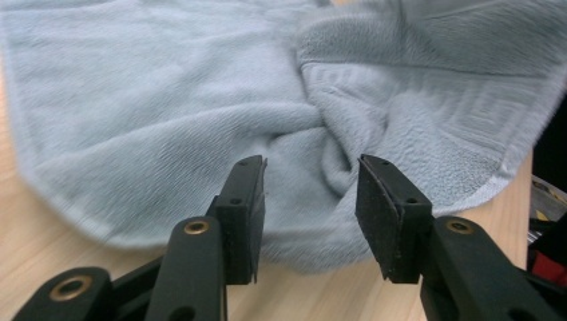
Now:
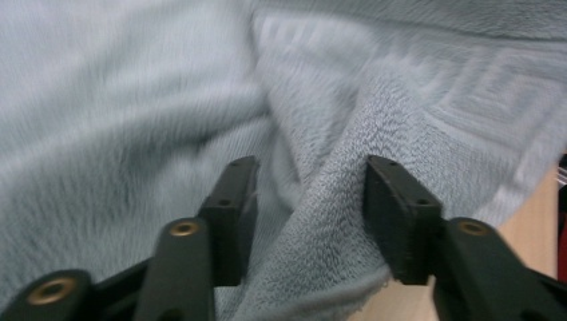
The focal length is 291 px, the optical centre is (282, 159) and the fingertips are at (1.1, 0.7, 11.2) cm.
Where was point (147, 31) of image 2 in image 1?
[226, 58]
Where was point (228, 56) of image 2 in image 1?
[285, 83]
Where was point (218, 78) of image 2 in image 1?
[279, 97]
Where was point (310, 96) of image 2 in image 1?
[353, 117]
